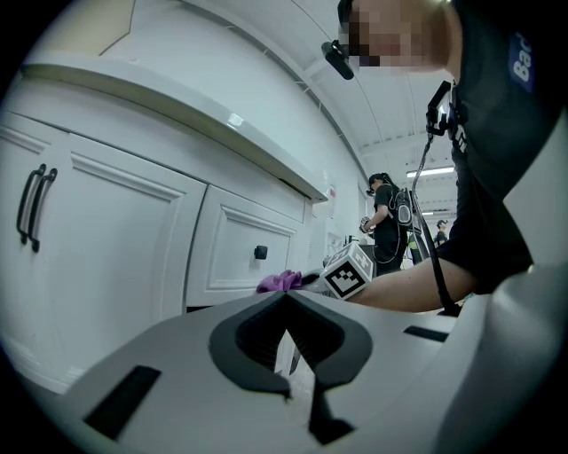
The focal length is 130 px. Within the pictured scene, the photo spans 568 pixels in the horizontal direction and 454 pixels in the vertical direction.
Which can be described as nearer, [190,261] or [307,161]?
[190,261]

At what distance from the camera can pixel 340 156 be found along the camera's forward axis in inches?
81.53

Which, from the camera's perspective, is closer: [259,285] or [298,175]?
[259,285]

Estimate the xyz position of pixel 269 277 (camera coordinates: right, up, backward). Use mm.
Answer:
(-36, -123, -308)

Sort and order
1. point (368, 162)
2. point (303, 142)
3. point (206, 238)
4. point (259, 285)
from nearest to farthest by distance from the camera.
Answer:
point (206, 238), point (259, 285), point (303, 142), point (368, 162)

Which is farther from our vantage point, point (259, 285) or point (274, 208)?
point (274, 208)

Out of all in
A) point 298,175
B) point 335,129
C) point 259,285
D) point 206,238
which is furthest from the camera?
point 335,129

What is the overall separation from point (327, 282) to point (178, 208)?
28.3 cm

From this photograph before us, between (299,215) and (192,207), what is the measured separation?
0.971 ft

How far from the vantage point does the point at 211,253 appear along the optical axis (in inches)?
8.73

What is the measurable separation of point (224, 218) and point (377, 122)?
122.42 inches

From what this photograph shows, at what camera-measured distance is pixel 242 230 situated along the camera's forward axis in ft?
0.90

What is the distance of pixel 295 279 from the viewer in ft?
0.99

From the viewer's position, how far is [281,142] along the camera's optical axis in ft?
3.44

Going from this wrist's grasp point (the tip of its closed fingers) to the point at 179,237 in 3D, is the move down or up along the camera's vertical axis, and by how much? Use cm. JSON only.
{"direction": "up", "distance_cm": 3.7}

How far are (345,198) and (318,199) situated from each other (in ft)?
6.10

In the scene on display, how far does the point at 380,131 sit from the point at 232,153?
10.369 feet

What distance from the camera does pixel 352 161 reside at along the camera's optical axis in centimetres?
264.8

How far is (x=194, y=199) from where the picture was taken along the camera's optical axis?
20.4 centimetres

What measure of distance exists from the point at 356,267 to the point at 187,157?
0.35 metres

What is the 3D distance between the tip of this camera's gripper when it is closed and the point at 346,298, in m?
0.16

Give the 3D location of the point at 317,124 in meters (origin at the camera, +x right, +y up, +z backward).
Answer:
(0.457, 1.436, -1.579)

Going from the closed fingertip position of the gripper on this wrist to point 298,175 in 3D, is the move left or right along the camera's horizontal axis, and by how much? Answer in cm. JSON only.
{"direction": "right", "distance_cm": 2.9}

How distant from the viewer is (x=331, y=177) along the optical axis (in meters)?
1.18

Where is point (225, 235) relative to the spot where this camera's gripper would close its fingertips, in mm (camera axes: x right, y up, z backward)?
(-121, 37, -136)

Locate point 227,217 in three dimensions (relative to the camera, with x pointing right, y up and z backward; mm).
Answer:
(-111, 18, -250)

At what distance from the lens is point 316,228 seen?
970 millimetres
